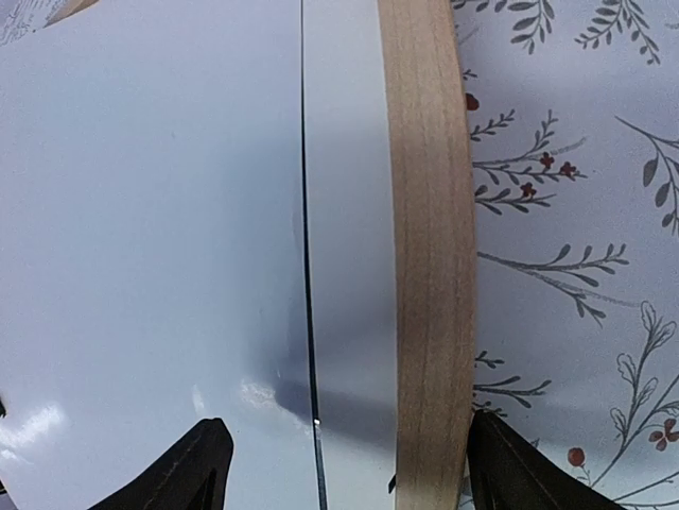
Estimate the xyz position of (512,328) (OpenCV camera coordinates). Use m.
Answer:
(0.049, 0.022, 0.094)

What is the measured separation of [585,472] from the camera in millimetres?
85

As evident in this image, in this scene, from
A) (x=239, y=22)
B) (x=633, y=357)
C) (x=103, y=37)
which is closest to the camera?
(x=633, y=357)

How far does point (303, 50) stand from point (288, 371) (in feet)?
0.352

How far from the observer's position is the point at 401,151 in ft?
0.312

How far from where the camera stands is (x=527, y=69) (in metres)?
0.086

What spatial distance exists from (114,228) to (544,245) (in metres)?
0.160

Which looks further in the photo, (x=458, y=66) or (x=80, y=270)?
(x=80, y=270)

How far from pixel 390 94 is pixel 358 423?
10.1 centimetres

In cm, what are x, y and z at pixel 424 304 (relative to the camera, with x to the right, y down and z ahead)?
(2.2, 1.3, 9.3)

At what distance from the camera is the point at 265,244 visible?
115mm

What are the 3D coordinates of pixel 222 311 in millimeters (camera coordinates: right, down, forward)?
(-41, 20, 120)

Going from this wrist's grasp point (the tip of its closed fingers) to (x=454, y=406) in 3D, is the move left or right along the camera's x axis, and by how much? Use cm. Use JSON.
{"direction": "right", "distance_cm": 3.0}

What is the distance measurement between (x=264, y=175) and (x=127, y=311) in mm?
83

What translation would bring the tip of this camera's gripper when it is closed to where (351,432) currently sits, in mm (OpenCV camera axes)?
(2, 7, 16)

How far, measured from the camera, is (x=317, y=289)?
11.1 cm

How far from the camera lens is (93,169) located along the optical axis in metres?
0.138

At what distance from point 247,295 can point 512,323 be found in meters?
0.083

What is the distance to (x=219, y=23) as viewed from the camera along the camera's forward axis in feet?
0.387

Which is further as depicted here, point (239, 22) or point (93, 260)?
point (93, 260)

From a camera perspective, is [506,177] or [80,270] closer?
[506,177]

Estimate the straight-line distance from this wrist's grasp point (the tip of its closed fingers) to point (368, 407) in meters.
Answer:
0.016

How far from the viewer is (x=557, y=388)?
89 mm

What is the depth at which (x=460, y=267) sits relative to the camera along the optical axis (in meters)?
0.091

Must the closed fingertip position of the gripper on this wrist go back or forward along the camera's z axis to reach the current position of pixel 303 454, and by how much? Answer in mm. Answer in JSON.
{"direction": "forward", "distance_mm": 22}

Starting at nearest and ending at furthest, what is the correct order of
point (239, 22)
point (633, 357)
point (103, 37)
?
point (633, 357) → point (239, 22) → point (103, 37)

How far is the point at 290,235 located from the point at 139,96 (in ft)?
0.313
